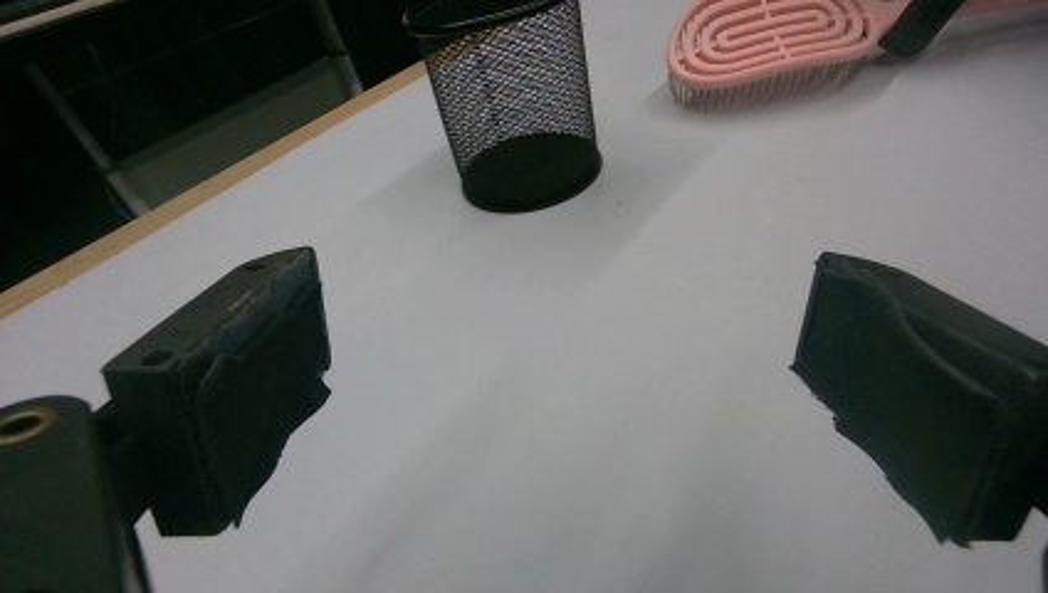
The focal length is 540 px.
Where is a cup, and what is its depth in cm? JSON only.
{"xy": [502, 48], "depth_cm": 23.7}
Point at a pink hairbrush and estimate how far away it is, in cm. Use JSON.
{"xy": [757, 50], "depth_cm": 32.4}
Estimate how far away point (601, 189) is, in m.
0.29
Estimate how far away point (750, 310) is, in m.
0.21
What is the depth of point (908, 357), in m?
0.07
